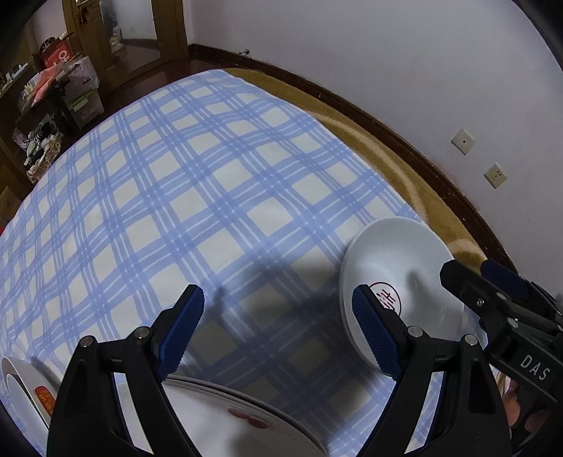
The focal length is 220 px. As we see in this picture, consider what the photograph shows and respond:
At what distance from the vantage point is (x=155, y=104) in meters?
0.249

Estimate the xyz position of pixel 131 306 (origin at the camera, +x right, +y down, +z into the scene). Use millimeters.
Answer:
(-119, 62, 137)

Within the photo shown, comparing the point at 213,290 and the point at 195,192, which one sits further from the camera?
the point at 195,192

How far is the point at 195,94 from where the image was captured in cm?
26.0

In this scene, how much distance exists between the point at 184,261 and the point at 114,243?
0.259ft

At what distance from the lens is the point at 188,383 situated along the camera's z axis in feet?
0.320

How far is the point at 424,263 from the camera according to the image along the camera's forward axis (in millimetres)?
151

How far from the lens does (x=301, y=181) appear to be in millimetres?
204

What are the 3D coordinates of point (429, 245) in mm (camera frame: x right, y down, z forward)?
(122, 13, 145)

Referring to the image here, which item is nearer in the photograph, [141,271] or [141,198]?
[141,271]

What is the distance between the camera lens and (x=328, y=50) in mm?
736

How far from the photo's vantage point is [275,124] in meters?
0.243

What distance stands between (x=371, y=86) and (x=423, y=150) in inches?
14.36

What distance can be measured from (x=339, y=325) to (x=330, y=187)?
0.420 ft

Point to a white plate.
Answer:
(218, 411)

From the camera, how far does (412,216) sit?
211 millimetres

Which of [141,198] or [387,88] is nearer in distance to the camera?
[141,198]

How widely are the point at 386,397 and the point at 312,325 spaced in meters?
0.096
